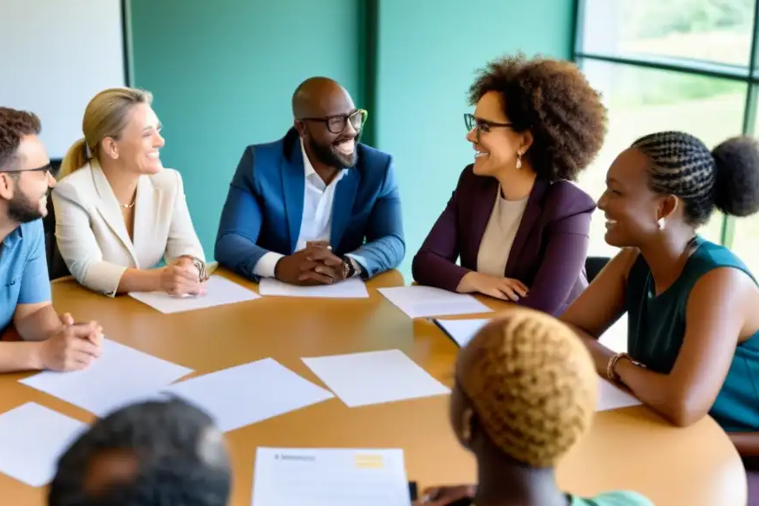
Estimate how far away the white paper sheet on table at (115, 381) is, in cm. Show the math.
Edge pixels: (21, 381), (190, 370)
Real span ≈ 35.7 cm
Span in the image = sqrt((190 - 21)^2 + (381 - 370)^2) = 169 px
Focal length ≈ 870 px
Distance = focal length * real span / span in the image = 870 * 35.7 / 169 = 183.8 cm
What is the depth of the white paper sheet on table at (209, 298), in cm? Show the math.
Edge pixels: (128, 294), (261, 296)
Real span ≈ 36.3 cm
Span in the image = sqrt((261 - 128)^2 + (296 - 294)^2) = 133 px
Distance = focal length * real span / span in the image = 870 * 36.3 / 133 = 237.5 cm
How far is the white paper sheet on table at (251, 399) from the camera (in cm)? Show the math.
Edge pixels: (169, 387), (333, 395)
Real span ≈ 33.3 cm
Span in the image = sqrt((333 - 169)^2 + (395 - 387)^2) = 164 px
Distance = focal length * real span / span in the image = 870 * 33.3 / 164 = 176.7 cm
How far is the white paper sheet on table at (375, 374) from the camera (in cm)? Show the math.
Edge pixels: (302, 358), (448, 391)
Real span ≈ 32.0 cm
Span in the image = sqrt((448 - 302)^2 + (391 - 358)^2) = 150 px
Distance = focal length * real span / span in the image = 870 * 32.0 / 150 = 185.6 cm
